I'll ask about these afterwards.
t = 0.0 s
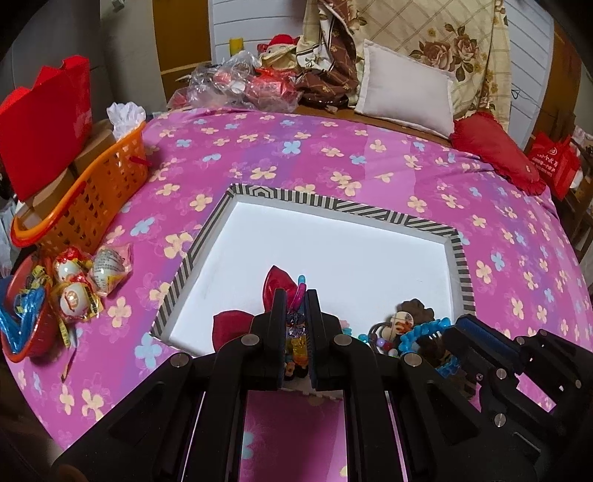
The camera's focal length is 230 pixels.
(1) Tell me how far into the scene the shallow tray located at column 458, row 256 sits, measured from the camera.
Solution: 9.6 inches
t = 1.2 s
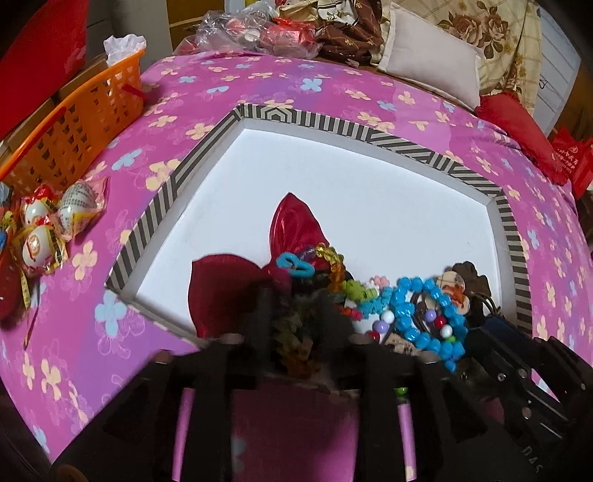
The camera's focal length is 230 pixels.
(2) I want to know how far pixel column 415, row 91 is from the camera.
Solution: 15.2 inches
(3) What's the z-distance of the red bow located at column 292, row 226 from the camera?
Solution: 6.0 inches
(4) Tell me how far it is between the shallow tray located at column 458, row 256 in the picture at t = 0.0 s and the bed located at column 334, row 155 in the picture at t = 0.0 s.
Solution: 11.8 inches
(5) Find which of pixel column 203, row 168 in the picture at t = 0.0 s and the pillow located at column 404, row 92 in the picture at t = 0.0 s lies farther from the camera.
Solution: the pillow located at column 404, row 92 in the picture at t = 0.0 s
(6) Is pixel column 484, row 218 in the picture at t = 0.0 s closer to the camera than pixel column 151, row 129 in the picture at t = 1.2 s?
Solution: no
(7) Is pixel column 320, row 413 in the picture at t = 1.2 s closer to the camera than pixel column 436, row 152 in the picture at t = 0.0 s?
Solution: yes
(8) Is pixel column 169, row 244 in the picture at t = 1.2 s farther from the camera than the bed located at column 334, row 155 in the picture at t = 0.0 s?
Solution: no
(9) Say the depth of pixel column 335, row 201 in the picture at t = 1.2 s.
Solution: 7.7 inches
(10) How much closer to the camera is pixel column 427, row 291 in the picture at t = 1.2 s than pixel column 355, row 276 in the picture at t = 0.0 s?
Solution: 4.6 inches
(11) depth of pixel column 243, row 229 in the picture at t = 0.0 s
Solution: 11.8 inches
